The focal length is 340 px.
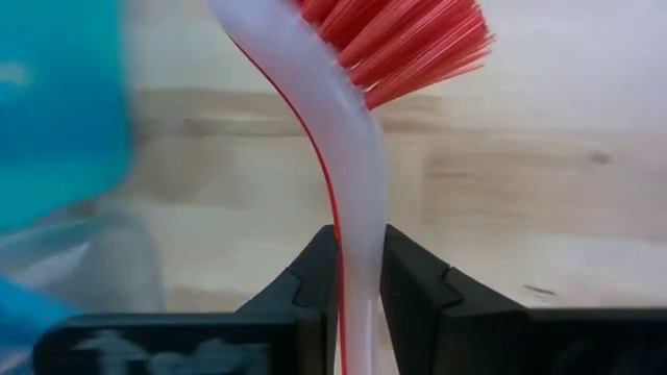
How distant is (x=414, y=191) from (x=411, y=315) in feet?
0.264

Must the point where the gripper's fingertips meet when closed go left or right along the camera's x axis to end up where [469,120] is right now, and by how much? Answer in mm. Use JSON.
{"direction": "right", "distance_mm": 46}

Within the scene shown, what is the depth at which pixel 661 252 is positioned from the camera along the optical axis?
0.130 metres

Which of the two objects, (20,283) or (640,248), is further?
(20,283)

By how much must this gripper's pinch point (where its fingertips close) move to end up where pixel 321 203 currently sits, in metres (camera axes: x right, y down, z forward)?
(-0.015, -0.010, 0.048)

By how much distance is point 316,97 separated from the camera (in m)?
0.088

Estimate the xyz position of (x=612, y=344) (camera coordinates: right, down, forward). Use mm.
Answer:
(30, 17, 36)

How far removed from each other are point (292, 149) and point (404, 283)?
0.313ft

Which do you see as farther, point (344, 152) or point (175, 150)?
point (175, 150)

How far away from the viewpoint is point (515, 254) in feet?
0.467

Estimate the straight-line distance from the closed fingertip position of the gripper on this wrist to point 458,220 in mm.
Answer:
57

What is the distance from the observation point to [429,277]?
0.229ft

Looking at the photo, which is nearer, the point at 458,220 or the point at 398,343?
the point at 398,343

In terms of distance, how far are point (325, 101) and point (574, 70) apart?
0.343 ft

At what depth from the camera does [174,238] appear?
0.583 ft

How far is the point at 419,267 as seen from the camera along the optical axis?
7.5 cm

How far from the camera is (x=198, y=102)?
0.534 feet

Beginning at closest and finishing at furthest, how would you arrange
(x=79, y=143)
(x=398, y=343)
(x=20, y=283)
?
1. (x=398, y=343)
2. (x=79, y=143)
3. (x=20, y=283)

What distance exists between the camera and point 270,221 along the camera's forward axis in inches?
6.47

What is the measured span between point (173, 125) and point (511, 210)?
161 millimetres

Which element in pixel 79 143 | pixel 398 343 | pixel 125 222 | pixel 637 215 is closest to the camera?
pixel 398 343

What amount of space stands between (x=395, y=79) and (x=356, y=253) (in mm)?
48

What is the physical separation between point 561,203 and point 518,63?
5.9 cm

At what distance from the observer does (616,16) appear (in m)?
0.122

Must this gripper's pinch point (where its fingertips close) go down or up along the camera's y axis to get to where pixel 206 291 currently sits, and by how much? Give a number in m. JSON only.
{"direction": "down", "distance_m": 0.037}

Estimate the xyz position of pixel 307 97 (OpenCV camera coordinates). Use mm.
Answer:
(-6, -23, 88)

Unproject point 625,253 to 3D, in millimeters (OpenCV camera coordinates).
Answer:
(117, 27, 133)
